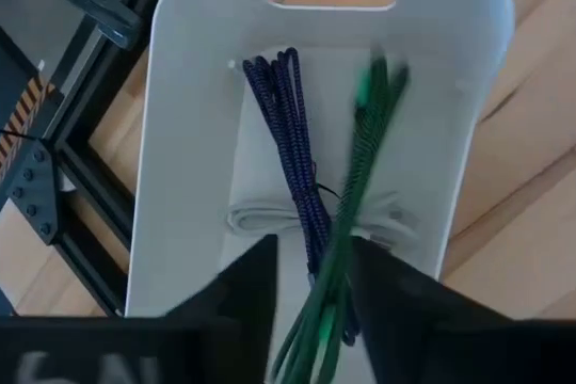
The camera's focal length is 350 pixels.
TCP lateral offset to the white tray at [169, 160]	left: 7.0 centimeters
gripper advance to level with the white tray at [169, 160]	7.1 centimeters
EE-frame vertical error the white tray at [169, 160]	up: 1.3 centimeters
